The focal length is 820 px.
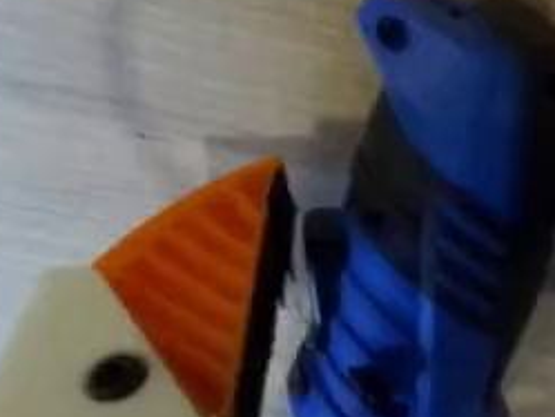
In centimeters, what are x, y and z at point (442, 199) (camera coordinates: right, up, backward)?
(3.5, 0.2, -17.1)

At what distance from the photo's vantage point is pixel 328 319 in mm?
197

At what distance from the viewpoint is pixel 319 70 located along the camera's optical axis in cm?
20.2

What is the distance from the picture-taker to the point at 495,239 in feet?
0.57

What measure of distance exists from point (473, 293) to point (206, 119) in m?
0.08

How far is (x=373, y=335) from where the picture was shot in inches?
7.44

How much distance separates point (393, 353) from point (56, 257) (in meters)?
0.11

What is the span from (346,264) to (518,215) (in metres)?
0.04

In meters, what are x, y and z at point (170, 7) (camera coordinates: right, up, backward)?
(-0.025, 0.049, -0.206)

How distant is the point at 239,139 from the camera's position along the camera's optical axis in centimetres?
21.6

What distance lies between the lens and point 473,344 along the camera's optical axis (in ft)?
0.60

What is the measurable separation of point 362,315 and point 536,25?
3.03 inches

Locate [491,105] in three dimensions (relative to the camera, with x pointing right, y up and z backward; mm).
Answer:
(43, 21, -159)

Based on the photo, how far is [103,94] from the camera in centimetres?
22.1

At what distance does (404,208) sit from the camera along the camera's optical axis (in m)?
0.17

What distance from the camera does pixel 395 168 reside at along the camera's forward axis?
6.87 inches
